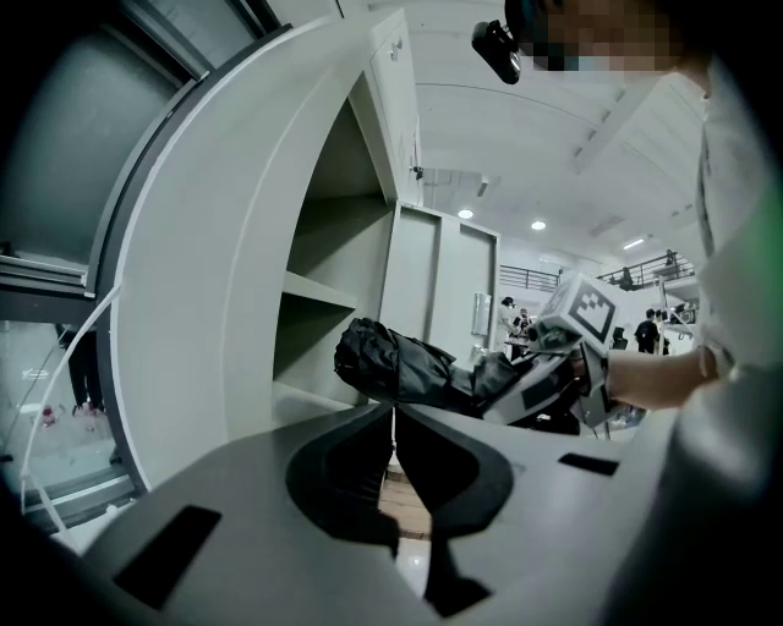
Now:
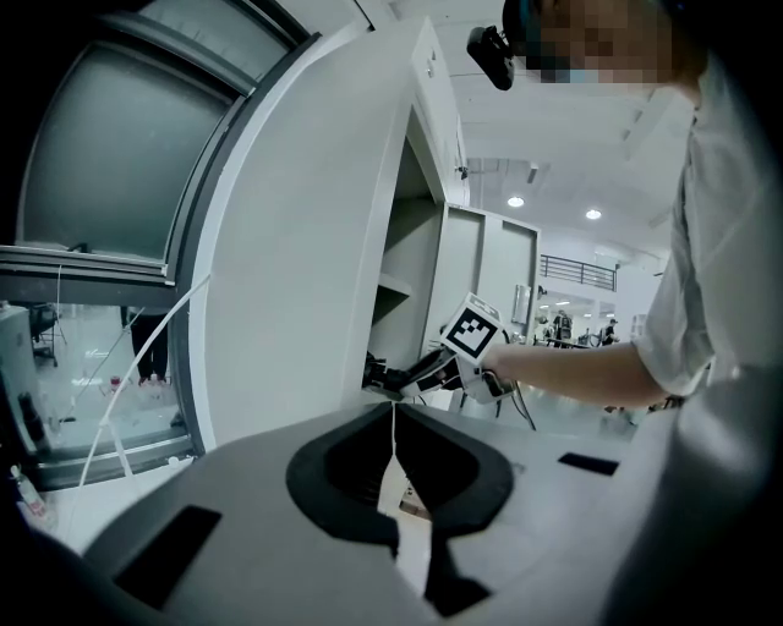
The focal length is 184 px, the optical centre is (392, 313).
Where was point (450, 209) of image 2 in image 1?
[403, 209]
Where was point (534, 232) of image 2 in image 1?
[492, 237]
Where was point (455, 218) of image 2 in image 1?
[408, 219]
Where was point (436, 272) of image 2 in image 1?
[385, 280]
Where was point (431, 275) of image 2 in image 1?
[380, 284]
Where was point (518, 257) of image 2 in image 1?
[476, 263]
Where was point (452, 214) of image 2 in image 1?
[404, 214]
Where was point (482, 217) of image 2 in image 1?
[438, 218]
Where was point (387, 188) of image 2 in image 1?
[304, 149]
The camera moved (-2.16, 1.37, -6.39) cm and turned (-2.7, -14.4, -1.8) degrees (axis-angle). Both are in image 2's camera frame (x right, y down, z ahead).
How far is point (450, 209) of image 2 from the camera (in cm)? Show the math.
In image 1: (403, 209)
Lens distortion: too large to triangulate
Depth ≈ 38.4 cm
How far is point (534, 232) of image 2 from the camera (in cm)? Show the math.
In image 1: (492, 237)
Lens distortion: too large to triangulate
Depth ≈ 37.0 cm
